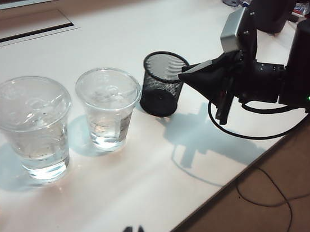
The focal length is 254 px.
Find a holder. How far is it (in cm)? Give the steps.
Location: (163, 84)
Opposite edges: (152, 115), (169, 51)
Apparent size = √((169 - 152)² + (115 - 51)²) = 66 px
Physical size ≈ 13.0 cm
Distance from the camera = focal length · physical size / apparent size = 254 · 13.0 / 66 = 50.0 cm
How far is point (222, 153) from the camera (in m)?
0.50
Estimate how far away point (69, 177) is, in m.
0.41
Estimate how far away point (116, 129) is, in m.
0.40
